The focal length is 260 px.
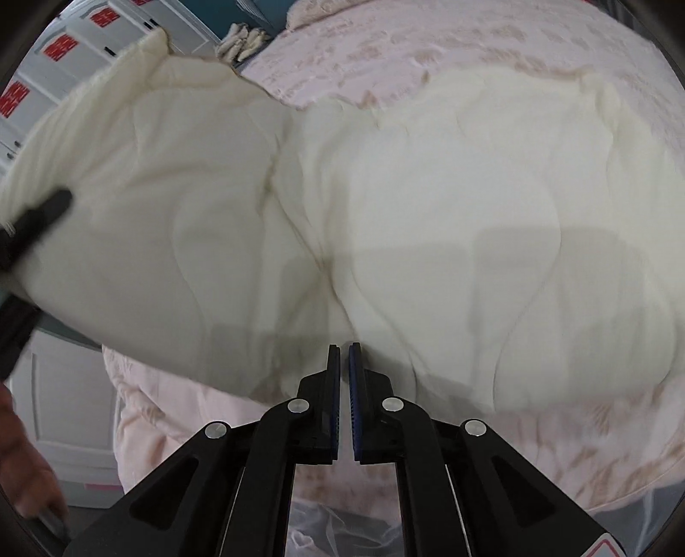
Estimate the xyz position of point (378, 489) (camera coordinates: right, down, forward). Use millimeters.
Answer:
(22, 133, 137)

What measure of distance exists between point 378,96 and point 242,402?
1.232ft

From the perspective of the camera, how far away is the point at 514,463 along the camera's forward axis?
0.05 metres

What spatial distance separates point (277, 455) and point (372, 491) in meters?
0.13

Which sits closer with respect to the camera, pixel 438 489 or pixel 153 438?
pixel 438 489

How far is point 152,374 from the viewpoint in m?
0.27

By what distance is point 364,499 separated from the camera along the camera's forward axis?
0.452 ft

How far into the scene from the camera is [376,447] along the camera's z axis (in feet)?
0.20

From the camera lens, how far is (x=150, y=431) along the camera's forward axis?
9.20 inches

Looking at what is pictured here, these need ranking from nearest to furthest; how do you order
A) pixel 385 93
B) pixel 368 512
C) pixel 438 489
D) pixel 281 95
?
pixel 438 489 < pixel 368 512 < pixel 385 93 < pixel 281 95

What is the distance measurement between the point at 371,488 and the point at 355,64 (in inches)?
22.84

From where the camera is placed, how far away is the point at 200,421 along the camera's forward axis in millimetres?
214

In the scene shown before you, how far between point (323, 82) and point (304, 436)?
0.51 metres

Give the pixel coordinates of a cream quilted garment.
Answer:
(385,205)

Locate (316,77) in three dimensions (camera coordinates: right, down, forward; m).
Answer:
(-0.054, -0.411, 0.397)

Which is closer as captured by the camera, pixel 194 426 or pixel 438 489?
pixel 438 489

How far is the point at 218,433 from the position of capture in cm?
6.1

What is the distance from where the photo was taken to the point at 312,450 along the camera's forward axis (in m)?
0.06
